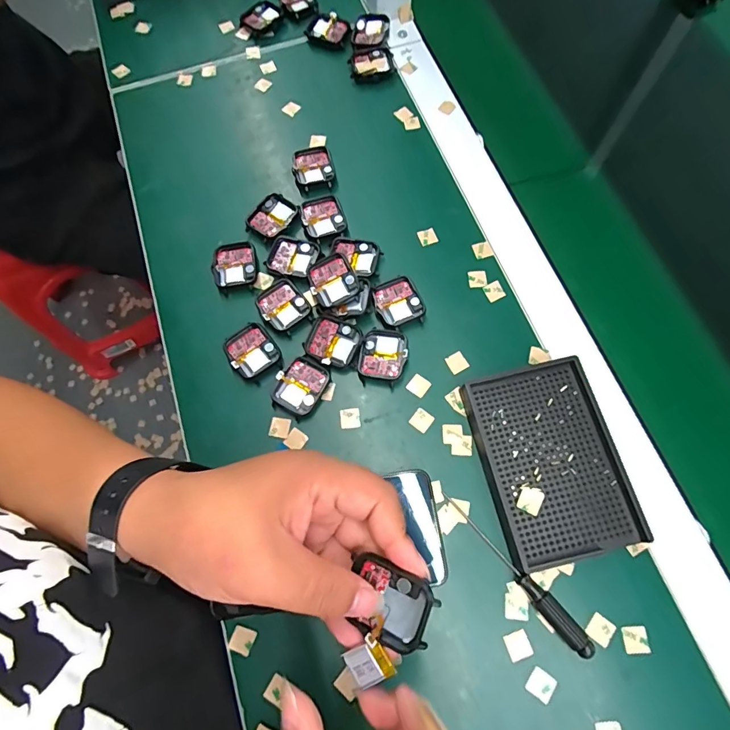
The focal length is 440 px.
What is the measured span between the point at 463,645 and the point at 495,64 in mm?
597

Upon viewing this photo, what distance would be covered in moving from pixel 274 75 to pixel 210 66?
0.07 meters

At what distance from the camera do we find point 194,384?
1.193 ft

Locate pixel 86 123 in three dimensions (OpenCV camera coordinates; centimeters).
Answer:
(-41.8, -36.2, 65.6)

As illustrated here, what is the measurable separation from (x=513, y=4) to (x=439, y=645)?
176.7cm

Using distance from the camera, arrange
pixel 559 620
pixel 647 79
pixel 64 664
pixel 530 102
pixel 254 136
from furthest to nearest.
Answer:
pixel 647 79, pixel 530 102, pixel 254 136, pixel 559 620, pixel 64 664

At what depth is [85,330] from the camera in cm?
119.7

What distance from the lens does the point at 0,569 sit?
20.2 centimetres

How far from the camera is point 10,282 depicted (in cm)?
79.2

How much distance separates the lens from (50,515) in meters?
0.25

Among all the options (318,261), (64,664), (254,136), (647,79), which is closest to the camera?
(64,664)

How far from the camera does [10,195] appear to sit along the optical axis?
59.7cm

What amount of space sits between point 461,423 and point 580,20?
5.084 feet

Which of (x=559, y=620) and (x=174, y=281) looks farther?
(x=174, y=281)

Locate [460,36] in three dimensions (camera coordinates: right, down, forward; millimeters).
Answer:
(108, -372, 495)

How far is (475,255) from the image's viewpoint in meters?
0.39

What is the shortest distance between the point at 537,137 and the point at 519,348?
38.1cm

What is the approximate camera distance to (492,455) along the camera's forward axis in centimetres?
32.3

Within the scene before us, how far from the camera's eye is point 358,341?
0.36 m

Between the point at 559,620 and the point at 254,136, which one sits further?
the point at 254,136

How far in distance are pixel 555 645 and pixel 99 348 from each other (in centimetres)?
106.4

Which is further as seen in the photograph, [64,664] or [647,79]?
[647,79]

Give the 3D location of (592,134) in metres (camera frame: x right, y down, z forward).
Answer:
(0.427, -0.433, 0.821)
